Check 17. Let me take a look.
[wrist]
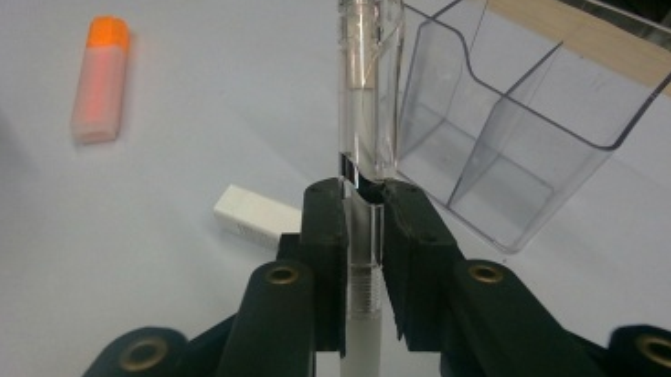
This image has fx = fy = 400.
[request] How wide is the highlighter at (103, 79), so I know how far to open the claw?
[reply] about 2.9 centimeters
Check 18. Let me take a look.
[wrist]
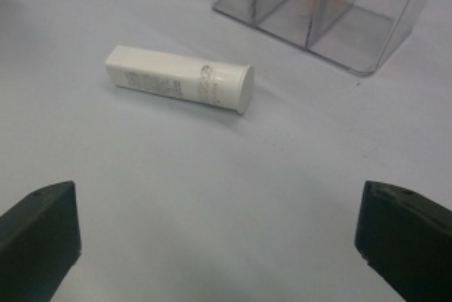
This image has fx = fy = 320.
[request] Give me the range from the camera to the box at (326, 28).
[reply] about 20.1 centimeters
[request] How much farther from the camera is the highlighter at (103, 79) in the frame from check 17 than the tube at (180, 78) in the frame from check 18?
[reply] 8.2 centimeters
